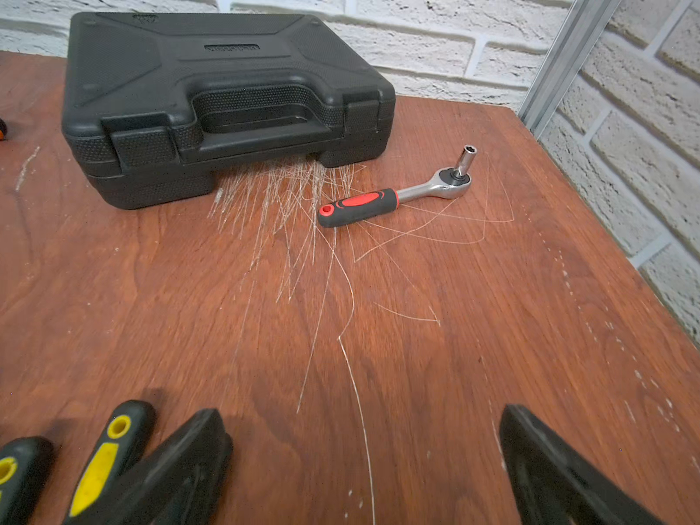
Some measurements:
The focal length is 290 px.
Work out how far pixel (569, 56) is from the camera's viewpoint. 37.6 cm
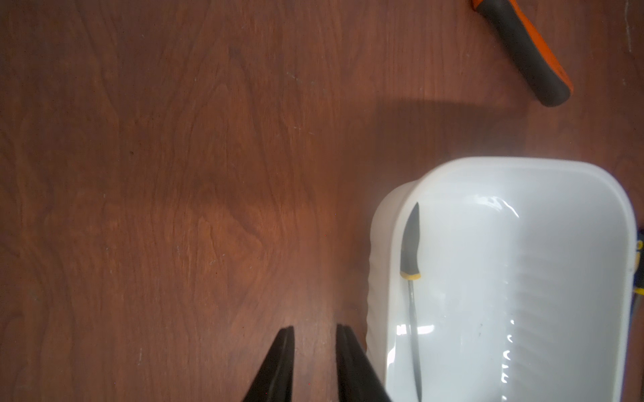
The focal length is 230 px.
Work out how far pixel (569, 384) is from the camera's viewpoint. 18.5 cm
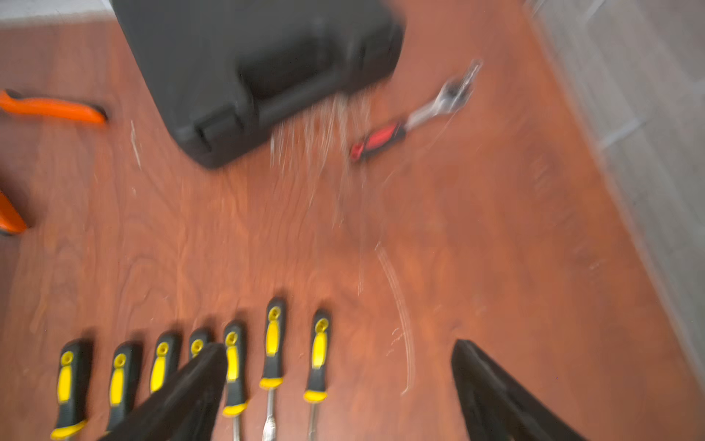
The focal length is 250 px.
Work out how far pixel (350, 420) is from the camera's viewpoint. 19.7 cm
